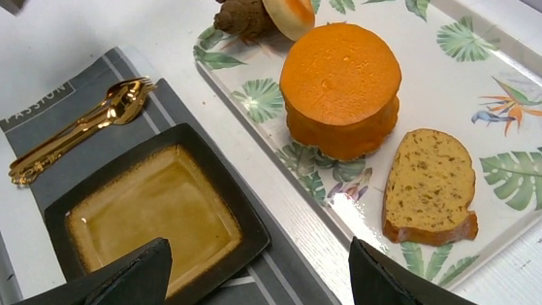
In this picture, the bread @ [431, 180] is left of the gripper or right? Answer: Right
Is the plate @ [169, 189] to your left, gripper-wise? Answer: Yes
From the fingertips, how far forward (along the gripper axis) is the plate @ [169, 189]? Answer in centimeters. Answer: Approximately 20.4 centimeters
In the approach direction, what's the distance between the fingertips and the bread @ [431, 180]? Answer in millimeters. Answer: Approximately 169 millimeters
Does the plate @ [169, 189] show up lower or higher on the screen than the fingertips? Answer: Higher
